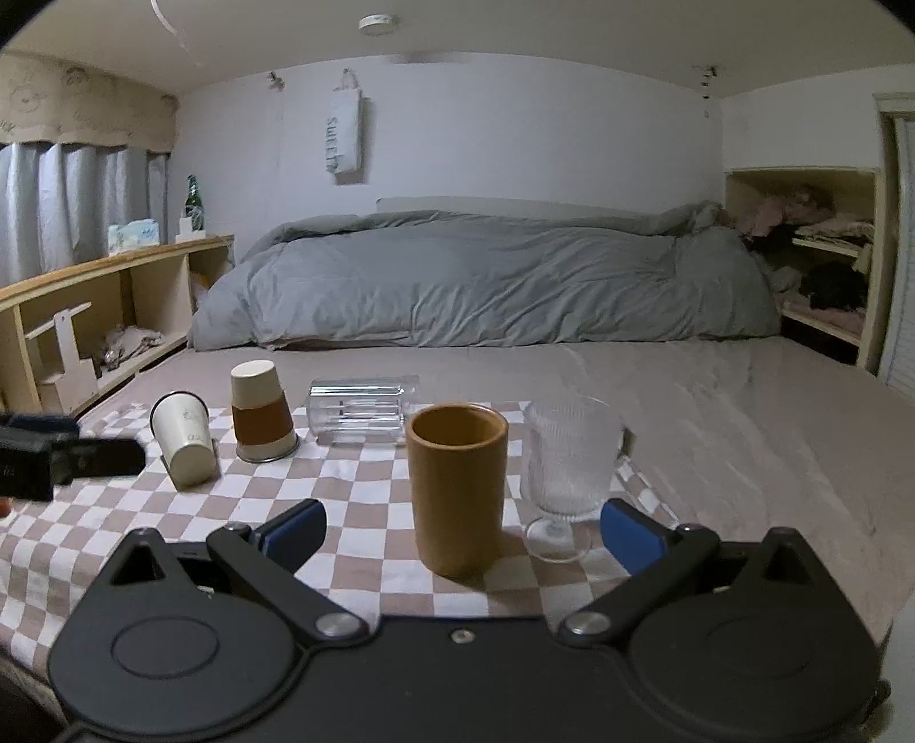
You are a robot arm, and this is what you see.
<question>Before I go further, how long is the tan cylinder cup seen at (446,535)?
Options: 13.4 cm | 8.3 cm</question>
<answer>13.4 cm</answer>
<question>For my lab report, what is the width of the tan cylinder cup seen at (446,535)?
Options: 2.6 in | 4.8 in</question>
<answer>2.6 in</answer>
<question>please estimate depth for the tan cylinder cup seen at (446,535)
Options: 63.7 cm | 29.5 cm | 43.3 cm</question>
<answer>29.5 cm</answer>
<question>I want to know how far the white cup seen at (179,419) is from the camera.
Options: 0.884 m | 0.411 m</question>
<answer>0.411 m</answer>
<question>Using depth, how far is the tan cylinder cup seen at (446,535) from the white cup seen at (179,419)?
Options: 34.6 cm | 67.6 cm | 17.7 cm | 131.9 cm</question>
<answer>34.6 cm</answer>
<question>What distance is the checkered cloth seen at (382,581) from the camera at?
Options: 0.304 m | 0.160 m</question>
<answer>0.304 m</answer>
